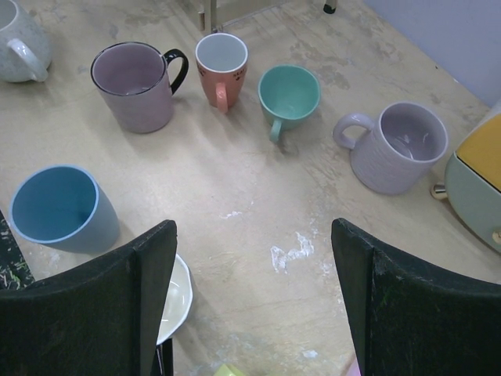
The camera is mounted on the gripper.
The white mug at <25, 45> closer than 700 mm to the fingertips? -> yes
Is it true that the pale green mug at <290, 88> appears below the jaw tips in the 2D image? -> no
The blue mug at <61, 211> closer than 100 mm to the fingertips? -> no
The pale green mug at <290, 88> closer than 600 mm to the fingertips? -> yes
